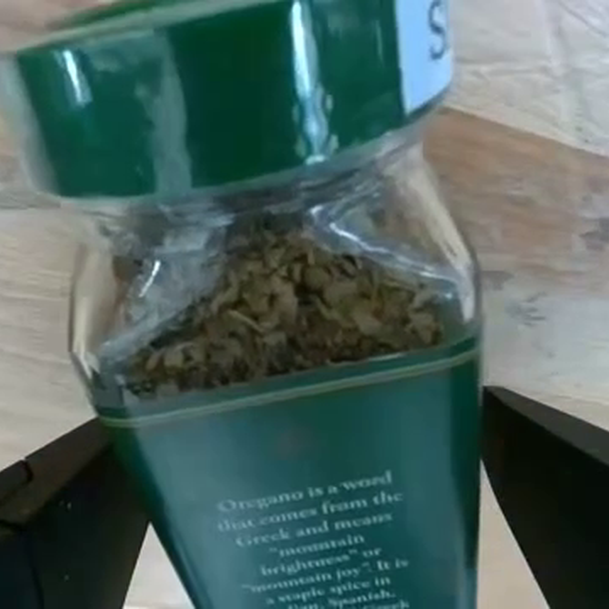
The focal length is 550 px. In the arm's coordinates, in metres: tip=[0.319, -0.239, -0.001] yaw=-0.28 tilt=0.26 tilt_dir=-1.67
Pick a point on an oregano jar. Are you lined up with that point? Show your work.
Oregano jar: at (286, 322)
Spot straight below the gripper: (315, 405)
Gap right in the image ≈ -0.009 m
Gap up in the image ≈ 0.042 m
Image right, in the arm's axes = (cos(yaw), sin(yaw)) = (cos(-0.28), sin(-0.28)) = (0.961, -0.276)
Image up, in the arm's axes = (-sin(yaw), cos(yaw)) = (0.276, 0.961)
Move = gap right · image right + gap up · image up = -0.009 · (0.961, -0.276) + 0.042 · (0.276, 0.961) = (0.003, 0.043) m
Goal = tip + move = (0.319, -0.239) + (0.003, 0.043) = (0.322, -0.196) m
Distance to move = √(0.003² + 0.043²) = 0.043 m
Lined up (within 0.02 m)? 0.043 ≥ 0.02, so no
